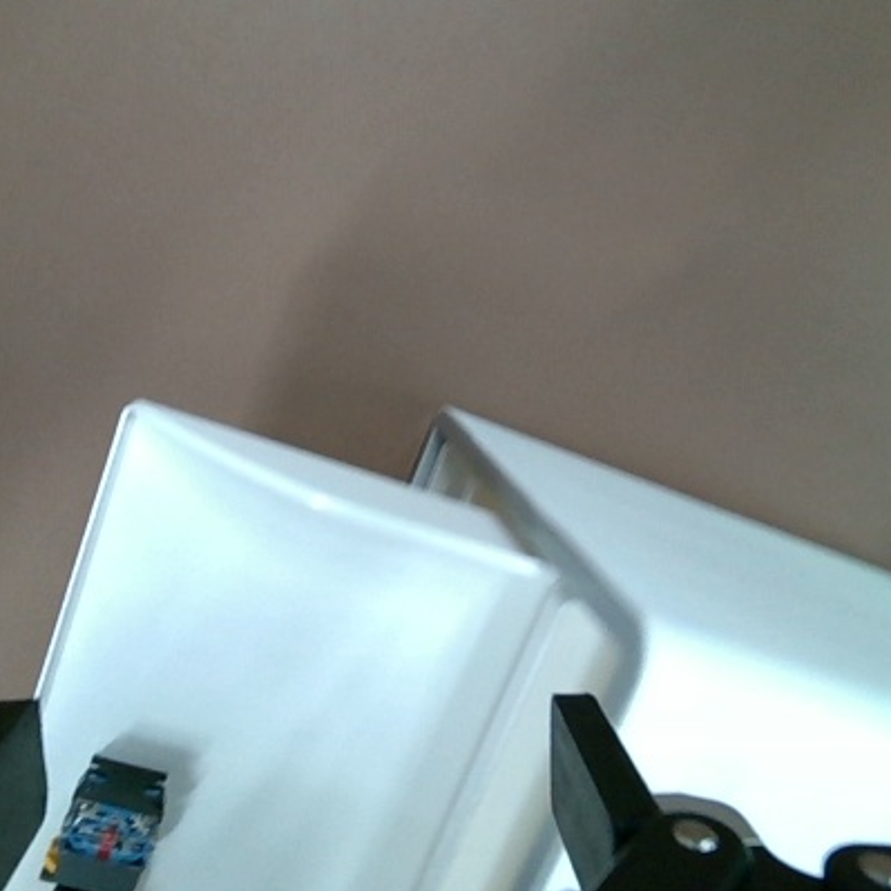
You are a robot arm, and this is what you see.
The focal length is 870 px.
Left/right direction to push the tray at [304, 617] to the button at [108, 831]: left.
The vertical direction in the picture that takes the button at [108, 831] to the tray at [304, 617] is up.
